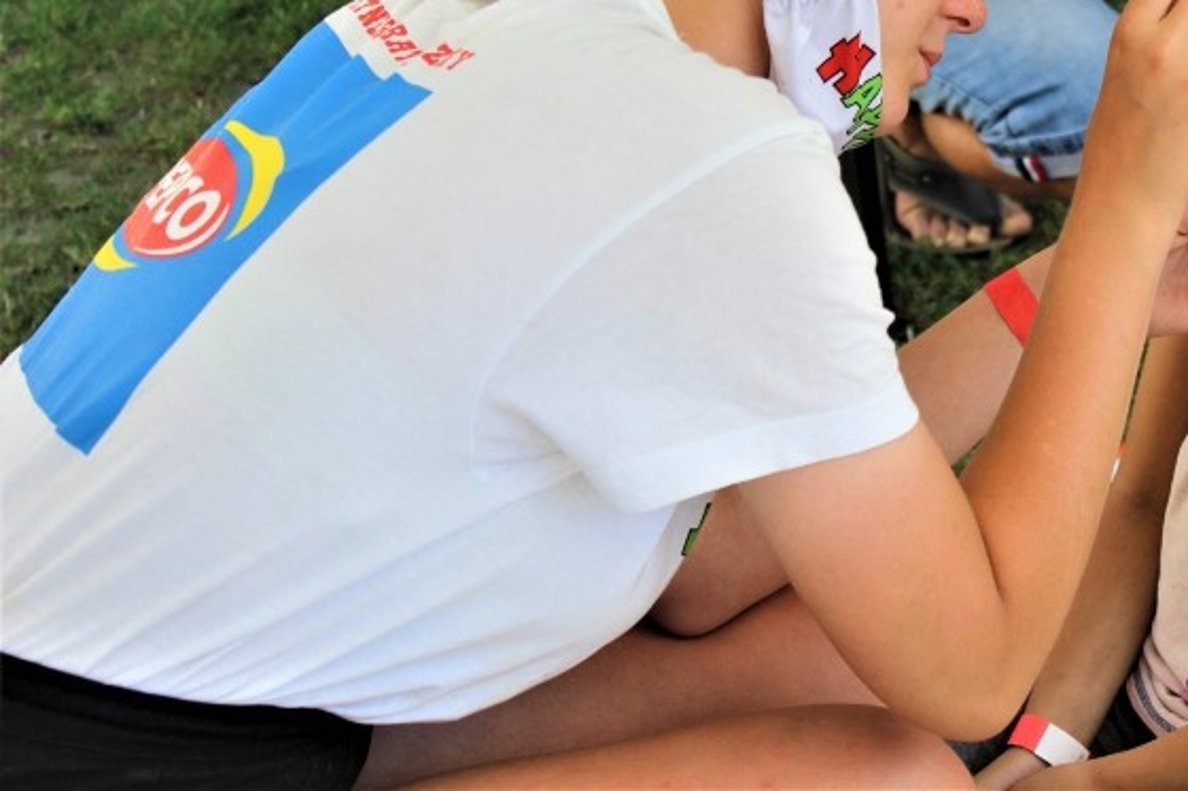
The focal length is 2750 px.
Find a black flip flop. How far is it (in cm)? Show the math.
Pixel: (940, 198)
Opposite edges: (879, 157), (1012, 242)
Size in the image = sqrt((1012 - 879)^2 + (242 - 157)^2) = 158 px
Real size: about 13.0 cm
Depth = focal length * real size / size in the image = 2750 * 13.0 / 158 = 226.3 cm
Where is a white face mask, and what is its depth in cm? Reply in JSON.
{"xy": [826, 30], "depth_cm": 133.6}
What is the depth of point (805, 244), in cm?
116.6
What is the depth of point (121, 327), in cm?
123.4
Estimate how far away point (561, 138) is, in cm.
118.6
